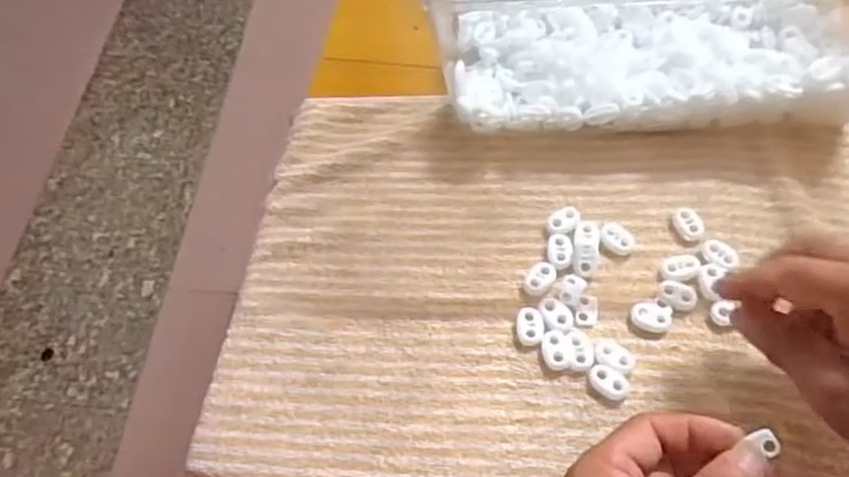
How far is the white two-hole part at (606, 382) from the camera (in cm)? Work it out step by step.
Edges: (588, 371), (628, 393)
Actual span ≈ 2.5 cm
Apparent span = √((628 - 588)² + (393 - 371)²) = 46 px
Focal length ≈ 700 px
Distance = focal length · actual span / apparent span = 700 · 2.5 / 46 = 38.0 cm
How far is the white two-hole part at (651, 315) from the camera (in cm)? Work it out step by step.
Edges: (629, 317), (672, 317)
Actual span ≈ 2.4 cm
Apparent span = 672 - 629 = 43 px
Distance = focal length · actual span / apparent span = 700 · 2.4 / 43 = 39.1 cm
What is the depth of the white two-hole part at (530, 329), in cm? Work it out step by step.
Edges: (530, 307), (530, 347)
Actual span ≈ 2.3 cm
Apparent span = 347 - 307 = 40 px
Distance = focal length · actual span / apparent span = 700 · 2.3 / 40 = 40.2 cm
